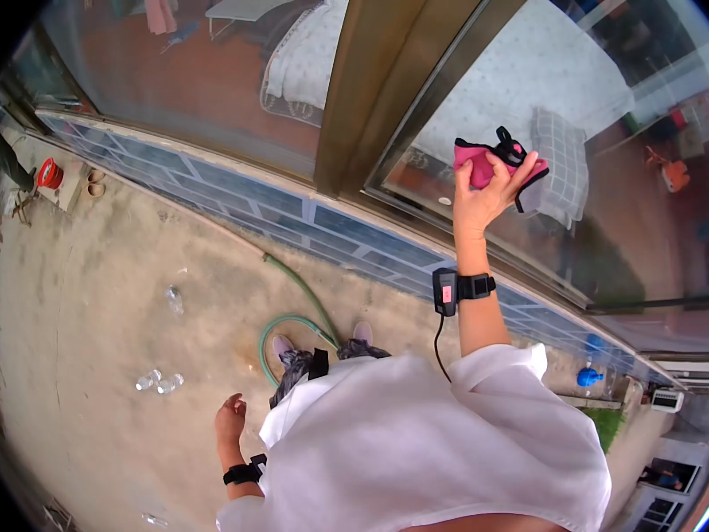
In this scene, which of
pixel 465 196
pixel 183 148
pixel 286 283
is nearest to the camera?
pixel 465 196

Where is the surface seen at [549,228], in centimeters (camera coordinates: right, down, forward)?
(149.6, -30.0, 170.0)

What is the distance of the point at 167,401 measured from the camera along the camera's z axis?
1.08 metres

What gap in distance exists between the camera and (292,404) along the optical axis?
0.37 meters

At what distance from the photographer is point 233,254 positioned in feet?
4.21

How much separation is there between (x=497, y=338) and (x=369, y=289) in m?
1.05

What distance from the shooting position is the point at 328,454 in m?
0.22

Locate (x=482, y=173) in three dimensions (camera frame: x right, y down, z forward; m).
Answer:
(0.175, -0.129, 0.332)

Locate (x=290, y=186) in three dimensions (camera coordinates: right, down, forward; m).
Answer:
(-0.155, -0.189, 0.625)

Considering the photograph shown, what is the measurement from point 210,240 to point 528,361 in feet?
4.58

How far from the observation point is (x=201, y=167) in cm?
63.2

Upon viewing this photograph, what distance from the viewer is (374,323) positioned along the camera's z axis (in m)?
1.36

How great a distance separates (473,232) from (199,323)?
1.31 m

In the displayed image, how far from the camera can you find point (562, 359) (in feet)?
5.13

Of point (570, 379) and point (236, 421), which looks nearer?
point (236, 421)

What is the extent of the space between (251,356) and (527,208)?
130.1cm

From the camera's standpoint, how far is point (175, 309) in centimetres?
114.8

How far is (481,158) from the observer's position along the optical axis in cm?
32.8

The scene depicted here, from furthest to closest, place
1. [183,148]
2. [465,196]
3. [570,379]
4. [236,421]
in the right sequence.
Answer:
1. [570,379]
2. [183,148]
3. [236,421]
4. [465,196]

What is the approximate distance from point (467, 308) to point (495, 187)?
7.10 inches

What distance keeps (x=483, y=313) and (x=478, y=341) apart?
0.04 m
